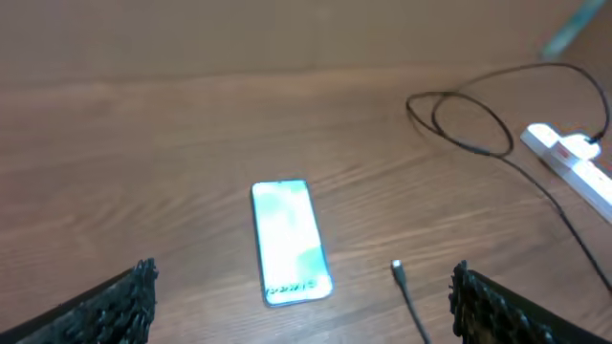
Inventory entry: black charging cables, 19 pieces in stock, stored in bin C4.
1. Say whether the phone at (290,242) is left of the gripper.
yes
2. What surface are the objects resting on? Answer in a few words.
A brown, wood-look surface
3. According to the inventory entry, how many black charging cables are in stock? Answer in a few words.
19 pieces
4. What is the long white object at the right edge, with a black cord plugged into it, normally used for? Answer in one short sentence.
It is used to supply electricity to devices plugged into it.
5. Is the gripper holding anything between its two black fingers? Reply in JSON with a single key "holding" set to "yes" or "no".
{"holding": "no"}
